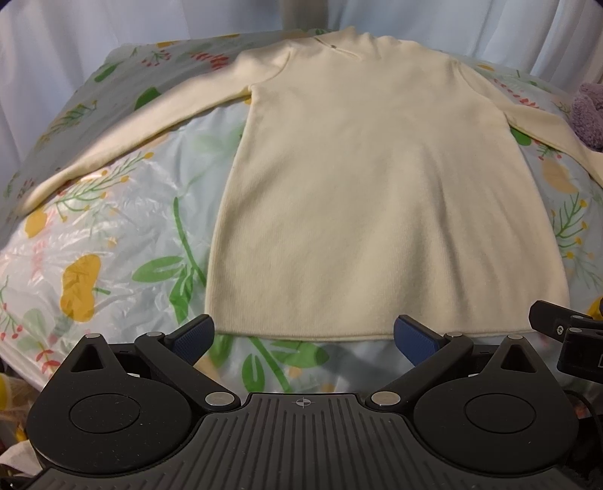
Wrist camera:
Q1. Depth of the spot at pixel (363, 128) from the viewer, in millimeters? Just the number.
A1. 312

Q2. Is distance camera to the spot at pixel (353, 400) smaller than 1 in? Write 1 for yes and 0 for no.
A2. 0

